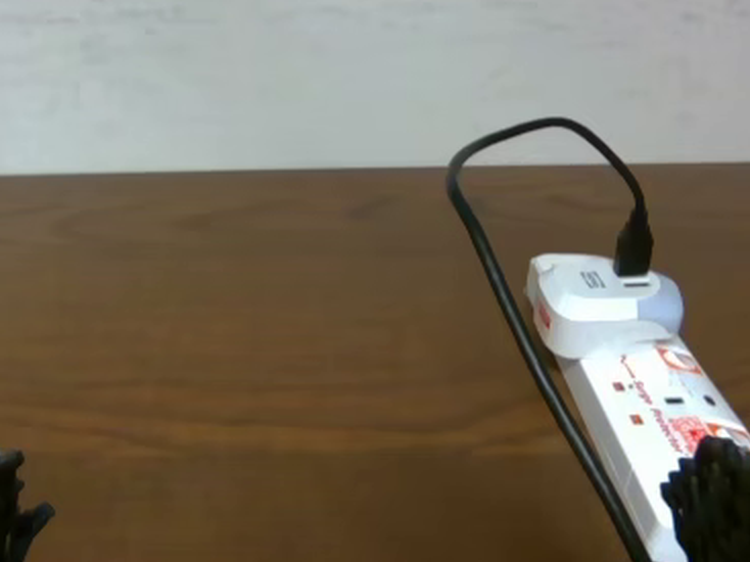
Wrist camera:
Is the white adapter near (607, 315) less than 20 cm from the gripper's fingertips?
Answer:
no
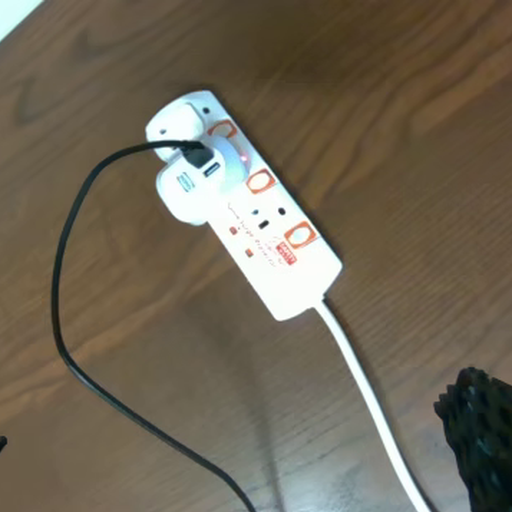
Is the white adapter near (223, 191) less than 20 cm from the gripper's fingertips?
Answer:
no
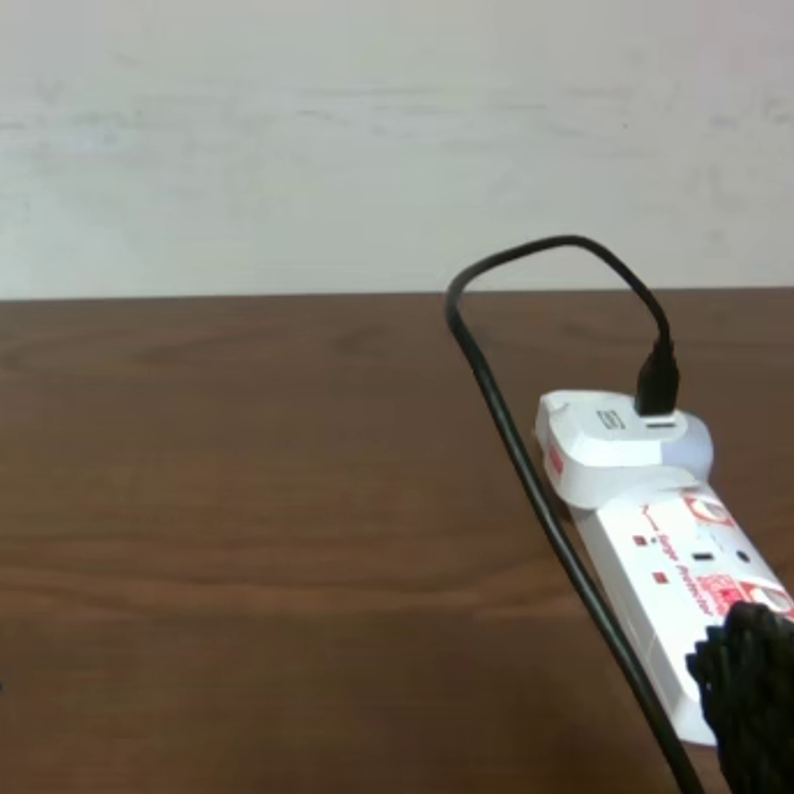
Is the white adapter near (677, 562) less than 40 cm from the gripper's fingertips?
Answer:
yes
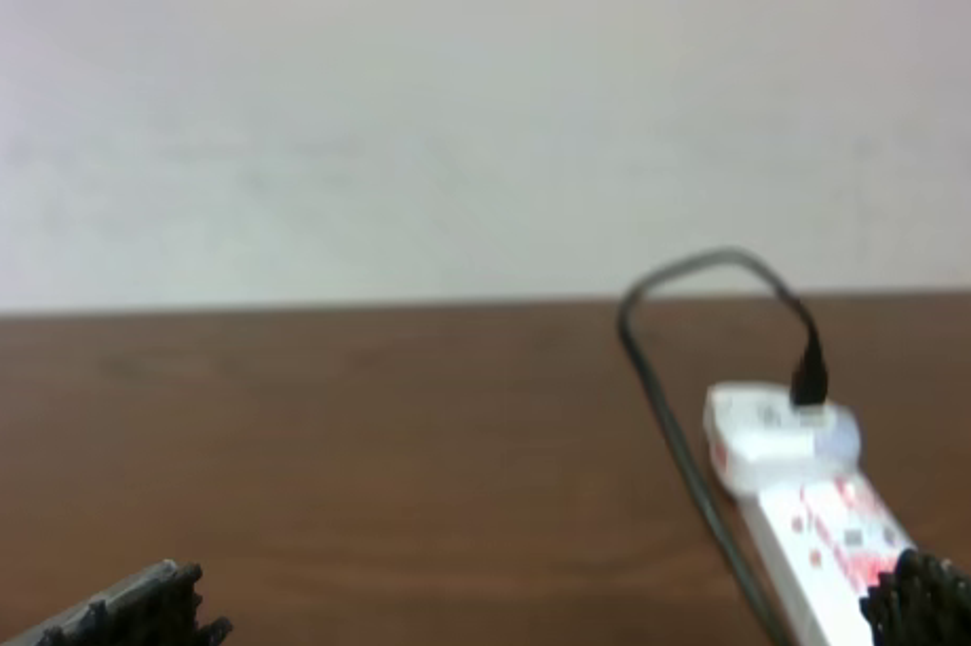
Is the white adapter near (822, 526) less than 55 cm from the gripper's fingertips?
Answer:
yes
